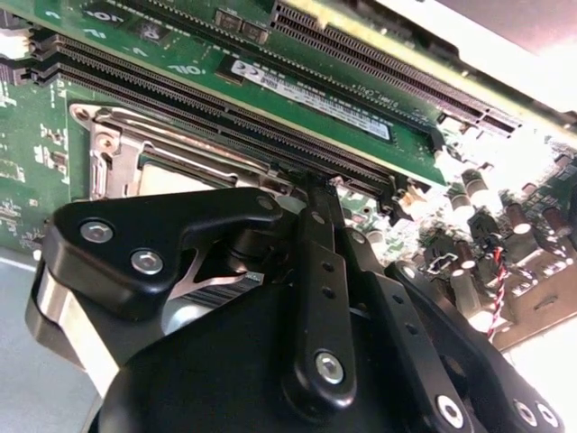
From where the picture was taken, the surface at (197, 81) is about 4 inches away.
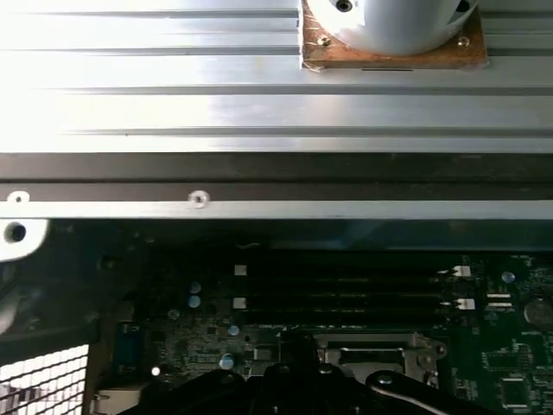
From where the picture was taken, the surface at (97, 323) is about 8 inches away.
